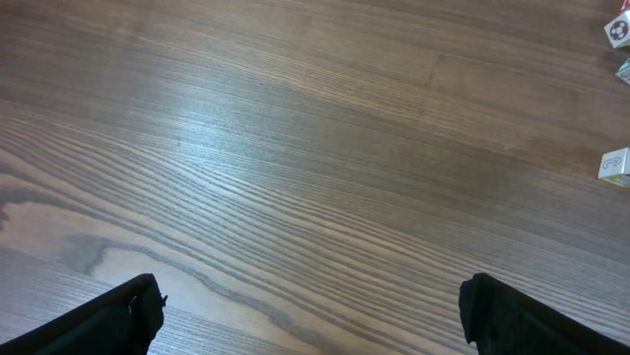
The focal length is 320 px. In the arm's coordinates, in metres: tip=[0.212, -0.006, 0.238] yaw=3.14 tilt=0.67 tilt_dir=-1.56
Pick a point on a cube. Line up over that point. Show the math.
Cube: pixel (615, 159)
Going straight down, the gripper lands at: (316, 260)
Offset right in the picture: about 0.327 m
Offset up in the picture: about 0.110 m
Picture right, in the arm's axes = (cos(yaw), sin(yaw)) = (cos(3.14), sin(3.14)) = (-1.000, 0.002)
Picture up, in the arm's axes = (-sin(yaw), cos(yaw)) = (-0.002, -1.000)
Move = offset right * picture right + offset up * picture up = 0.327 * (-1.000, 0.002) + 0.110 * (-0.002, -1.000) = (-0.327, -0.109) m
Target = tip + move = (0.212, -0.006) + (-0.327, -0.109) = (-0.115, -0.115) m
Length of the move = sqrt((-0.327)^2 + (-0.109)^2) = 0.345 m
Lined up before the move (within 0.02 m)? 0.345 >= 0.02, so no
